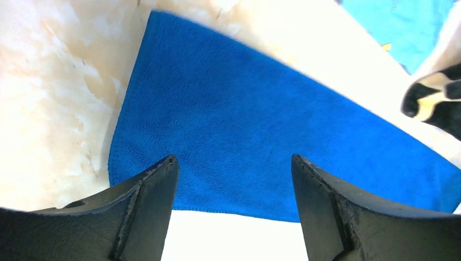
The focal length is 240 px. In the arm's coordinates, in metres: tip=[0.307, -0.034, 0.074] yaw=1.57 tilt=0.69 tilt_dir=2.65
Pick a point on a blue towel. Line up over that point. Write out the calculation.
Blue towel: at (221, 108)
Where the gripper would land: (208, 134)
Offset right in the image ~ 0.012 m
Offset up in the image ~ 0.023 m
Image right, in the arm's axes = (cos(yaw), sin(yaw)) = (cos(1.57), sin(1.57)) = (0.001, 1.000)
Image up, in the arm's axes = (-sin(yaw), cos(yaw)) = (-1.000, 0.001)
Move = offset right * image right + offset up * image up = 0.012 * (0.001, 1.000) + 0.023 * (-1.000, 0.001) = (-0.023, 0.012) m
New position = tip + move = (0.307, -0.034) + (-0.023, 0.012) = (0.284, -0.022) m
Distance to move = sqrt((-0.023)**2 + 0.012**2) = 0.026 m
Lined up to begin with (within 0.02 m)? 0.026 >= 0.02, so no
